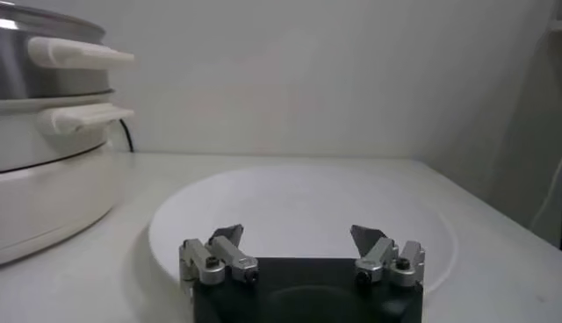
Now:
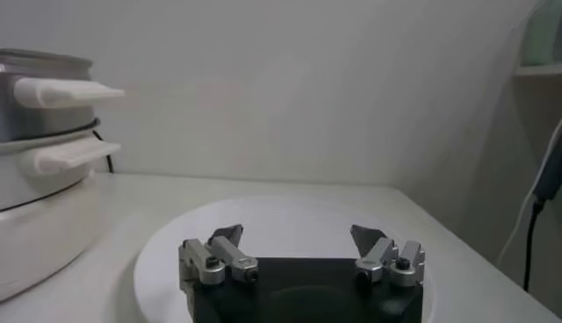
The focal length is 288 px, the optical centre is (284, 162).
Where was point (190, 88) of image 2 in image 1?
[204, 63]
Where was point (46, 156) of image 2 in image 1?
[61, 114]
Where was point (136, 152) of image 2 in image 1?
[154, 130]
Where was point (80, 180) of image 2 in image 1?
[98, 146]
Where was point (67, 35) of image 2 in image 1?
[83, 17]
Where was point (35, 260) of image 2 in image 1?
[59, 218]
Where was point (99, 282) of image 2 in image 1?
[119, 241]
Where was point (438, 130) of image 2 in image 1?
[462, 96]
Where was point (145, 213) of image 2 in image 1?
[163, 185]
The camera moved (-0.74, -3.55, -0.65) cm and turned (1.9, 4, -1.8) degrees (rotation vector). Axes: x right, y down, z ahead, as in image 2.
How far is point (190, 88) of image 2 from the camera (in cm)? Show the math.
Same point in image 1: (204, 63)
Lens distortion: small
With the camera's turn undone = (204, 63) rotated by (-1.9, -4, 1.8) degrees = (186, 69)
Parallax in y = 69 - 88 = -19 px
Pixels from centre = 69 - 162 = -93 px
Depth = (focal length * move down - pixels from centre * move ahead) / parallax = (288 * (-3.55) - (-93) * (-0.65)) / (-19) = (-1022.4 - 60.45) / (-19) = -1082.85 / (-19) = 57.0 cm
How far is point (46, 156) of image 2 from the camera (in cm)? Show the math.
Same point in image 1: (61, 114)
Lens distortion: small
With the camera's turn undone = (61, 114) rotated by (-1.9, -4, 1.8) degrees = (30, 114)
Parallax in y = 114 - 156 = -42 px
Pixels from centre = 114 - 162 = -48 px
Depth = (focal length * move down - pixels from centre * move ahead) / parallax = (288 * (-3.55) - (-48) * (-0.65)) / (-42) = (-1022.4 - 31.2) / (-42) = -1053.6 / (-42) = 25.1 cm
